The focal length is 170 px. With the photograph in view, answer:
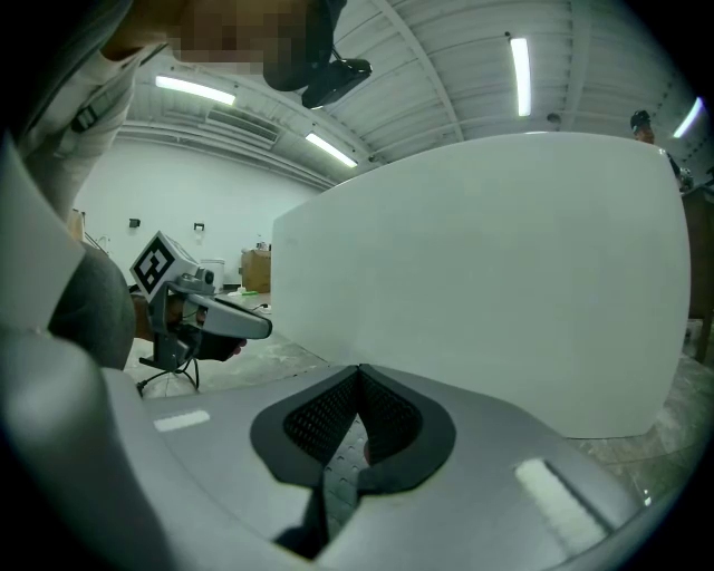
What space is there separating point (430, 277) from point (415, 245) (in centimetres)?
7.2

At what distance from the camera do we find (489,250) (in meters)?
0.250

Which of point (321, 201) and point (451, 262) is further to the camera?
point (321, 201)

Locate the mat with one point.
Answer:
(335, 486)

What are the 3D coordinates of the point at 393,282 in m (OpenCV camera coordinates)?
(0.077, -0.003, 0.372)

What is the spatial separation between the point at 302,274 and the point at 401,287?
0.375 meters

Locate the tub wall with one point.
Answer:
[503,267]

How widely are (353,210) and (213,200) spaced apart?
338.4 cm

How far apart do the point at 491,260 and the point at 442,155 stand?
239mm

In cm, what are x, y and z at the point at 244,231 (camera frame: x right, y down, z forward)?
(-217.2, -100.8, 277.1)

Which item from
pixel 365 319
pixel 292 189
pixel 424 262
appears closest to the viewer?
pixel 424 262

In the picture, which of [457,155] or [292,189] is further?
[292,189]

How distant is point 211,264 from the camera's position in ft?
5.912

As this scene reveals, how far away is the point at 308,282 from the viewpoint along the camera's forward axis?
0.570 meters

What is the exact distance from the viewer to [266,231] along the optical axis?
3.101 m

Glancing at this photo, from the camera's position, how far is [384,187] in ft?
1.228

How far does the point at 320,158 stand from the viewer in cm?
321.0

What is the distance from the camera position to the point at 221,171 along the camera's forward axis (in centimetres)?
221.0

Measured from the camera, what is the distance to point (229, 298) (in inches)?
62.73
